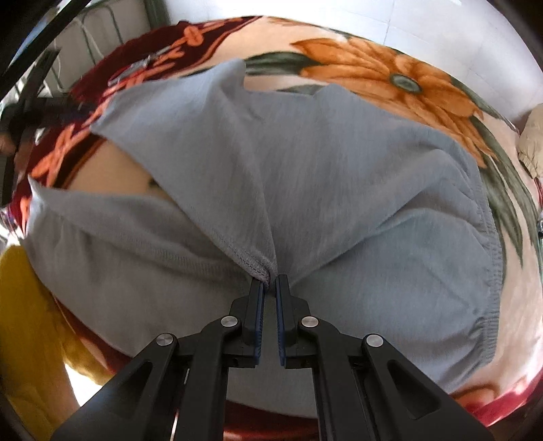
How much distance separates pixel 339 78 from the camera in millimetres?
282

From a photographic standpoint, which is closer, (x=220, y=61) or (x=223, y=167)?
(x=223, y=167)

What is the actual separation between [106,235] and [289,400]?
189mm

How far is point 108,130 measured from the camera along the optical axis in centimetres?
19.8

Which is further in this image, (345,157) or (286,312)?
(345,157)

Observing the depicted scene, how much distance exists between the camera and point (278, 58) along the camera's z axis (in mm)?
314

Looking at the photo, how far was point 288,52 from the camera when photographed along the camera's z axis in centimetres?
32.3

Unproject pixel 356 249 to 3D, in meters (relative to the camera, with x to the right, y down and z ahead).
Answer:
(0.059, 0.016, 0.138)

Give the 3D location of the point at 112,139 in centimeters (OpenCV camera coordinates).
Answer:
(-20.3, -11.1, 19.2)

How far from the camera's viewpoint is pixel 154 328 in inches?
4.79

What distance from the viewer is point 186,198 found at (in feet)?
0.489

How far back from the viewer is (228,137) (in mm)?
166

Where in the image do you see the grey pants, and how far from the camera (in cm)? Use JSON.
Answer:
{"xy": [305, 204], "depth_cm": 15.0}

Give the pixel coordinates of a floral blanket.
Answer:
(390,64)

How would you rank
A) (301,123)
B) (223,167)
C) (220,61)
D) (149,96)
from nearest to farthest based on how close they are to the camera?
(223,167), (301,123), (149,96), (220,61)

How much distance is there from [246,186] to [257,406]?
162 mm

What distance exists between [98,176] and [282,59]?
14.78 inches

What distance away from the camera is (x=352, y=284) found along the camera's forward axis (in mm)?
131

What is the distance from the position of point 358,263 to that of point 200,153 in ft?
0.502
